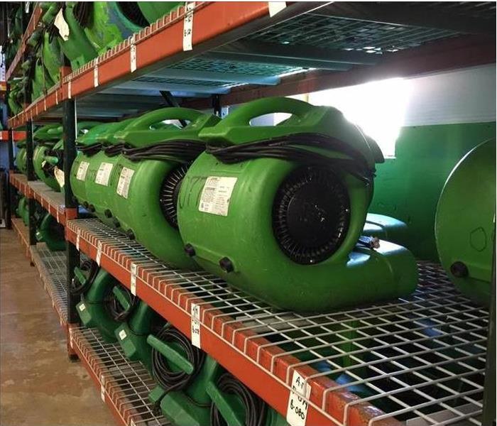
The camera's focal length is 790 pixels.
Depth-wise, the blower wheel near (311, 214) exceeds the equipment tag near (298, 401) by 0.9 feet.
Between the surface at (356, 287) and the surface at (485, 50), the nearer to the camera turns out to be the surface at (356, 287).
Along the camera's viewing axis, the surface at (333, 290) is 5.7 feet out.
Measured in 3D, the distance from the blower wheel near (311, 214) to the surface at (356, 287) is 0.6 feet.
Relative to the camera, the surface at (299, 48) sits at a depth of 7.3 feet.
